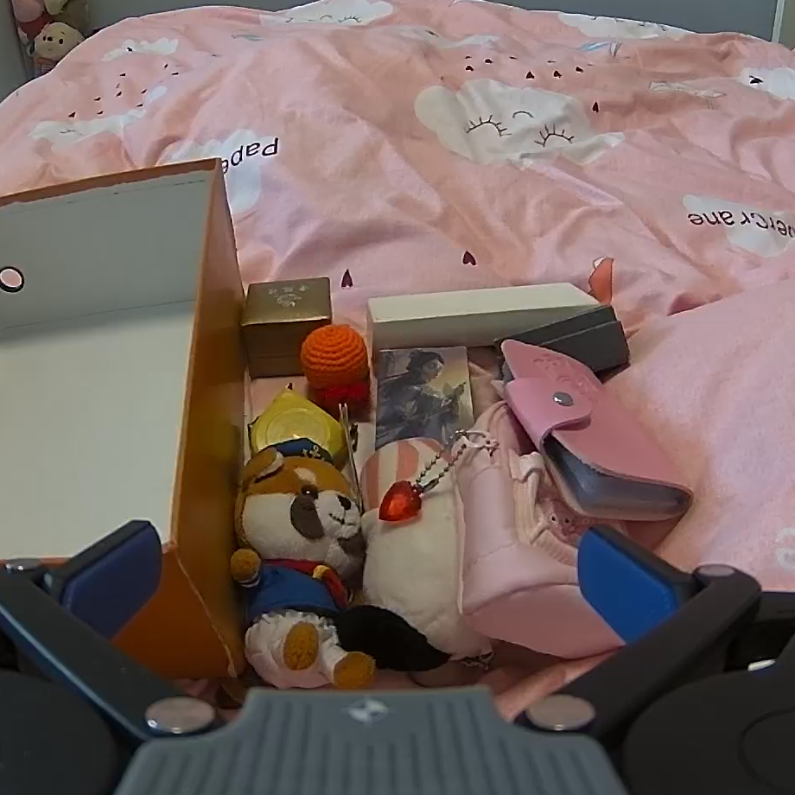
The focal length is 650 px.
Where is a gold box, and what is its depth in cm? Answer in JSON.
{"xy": [289, 324], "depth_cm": 41.1}
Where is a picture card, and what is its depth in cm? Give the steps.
Location: (427, 397)
Opposite edges: (376, 399), (470, 395)
Size in pixels = sqrt((470 - 376)^2 + (399 - 395)^2) = 94 px
Actual size ≈ 5.6 cm
Depth = focal length * actual size / size in pixels = 650 * 5.6 / 94 = 38.7 cm
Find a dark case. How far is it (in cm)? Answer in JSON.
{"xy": [572, 335], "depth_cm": 34.6}
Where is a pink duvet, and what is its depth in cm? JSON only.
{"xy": [556, 155], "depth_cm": 61.7}
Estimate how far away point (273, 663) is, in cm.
24.7
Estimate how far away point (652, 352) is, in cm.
33.9
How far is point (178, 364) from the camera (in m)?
0.429
